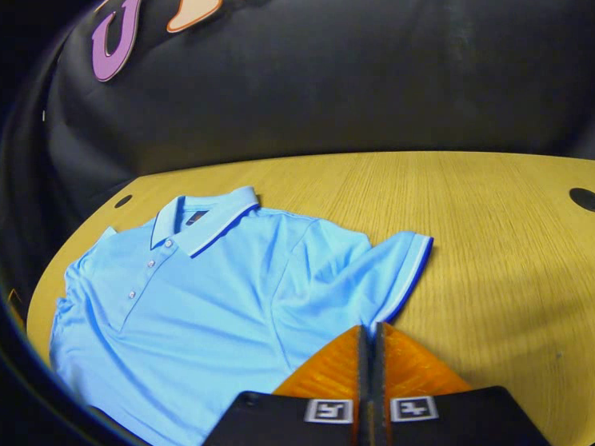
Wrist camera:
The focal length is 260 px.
| the spot at <365, 61> z distance from camera | 28.1 centimetres |
| Distance (the spot at <532, 154>, the spot at <363, 237>) | 35.0 centimetres |
| the spot at <214, 128> / the spot at <398, 34> distance | 35.4 centimetres |
| lens-to-spot at <532, 154> distance | 27.0 centimetres |
| distance from camera to the spot at <398, 34> | 23.5 centimetres |
| depth at the spot at <214, 128> | 43.8 centimetres |
